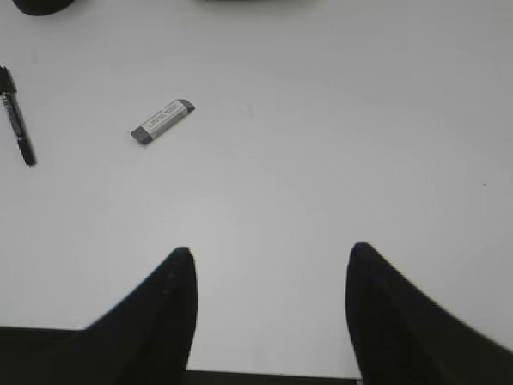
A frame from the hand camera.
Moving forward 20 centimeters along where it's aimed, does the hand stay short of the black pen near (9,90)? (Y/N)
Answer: Y
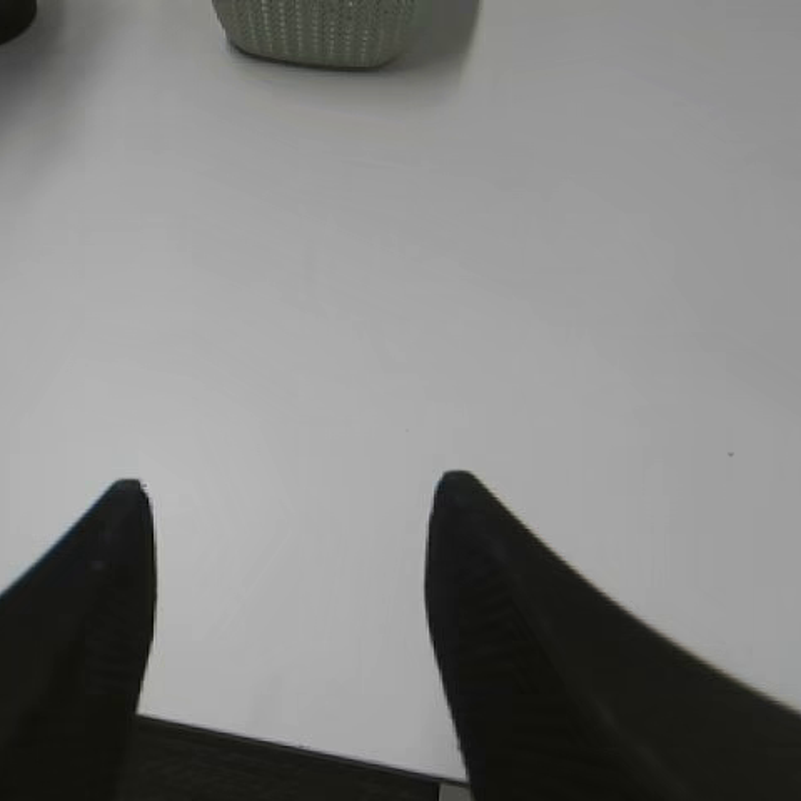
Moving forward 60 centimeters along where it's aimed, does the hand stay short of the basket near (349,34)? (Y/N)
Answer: N
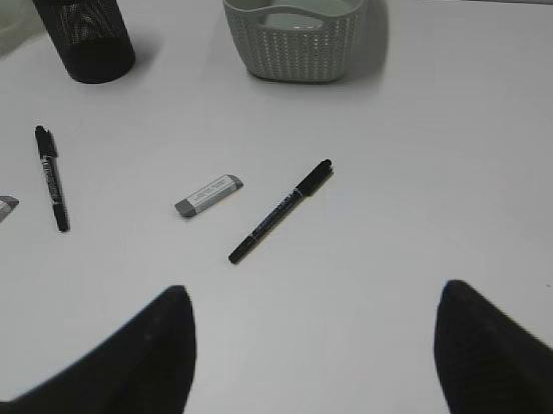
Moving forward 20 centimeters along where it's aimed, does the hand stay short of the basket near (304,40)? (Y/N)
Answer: Y
